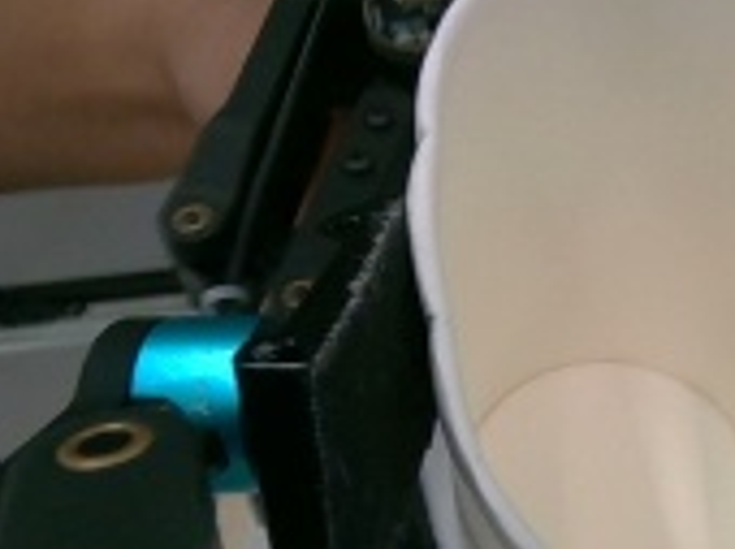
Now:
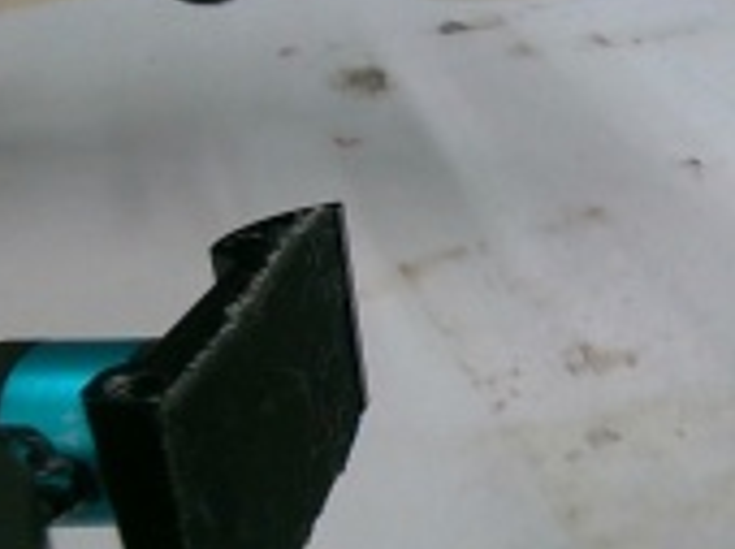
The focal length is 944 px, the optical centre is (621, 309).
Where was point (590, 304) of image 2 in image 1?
out of view
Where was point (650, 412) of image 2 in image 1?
out of view
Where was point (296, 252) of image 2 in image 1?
on the gripper
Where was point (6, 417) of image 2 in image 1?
on the gripper
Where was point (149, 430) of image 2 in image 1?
on the gripper
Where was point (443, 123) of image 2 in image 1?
out of view
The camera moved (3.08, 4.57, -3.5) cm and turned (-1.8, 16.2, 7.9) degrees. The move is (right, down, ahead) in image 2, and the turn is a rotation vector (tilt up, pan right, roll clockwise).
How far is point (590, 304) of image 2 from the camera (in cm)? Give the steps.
Match in image 1: out of view, so can't triangulate
Depth by eye ~ 29.4 cm
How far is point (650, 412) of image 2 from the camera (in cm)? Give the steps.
Match in image 1: out of view, so can't triangulate
Depth by eye ~ 25.7 cm
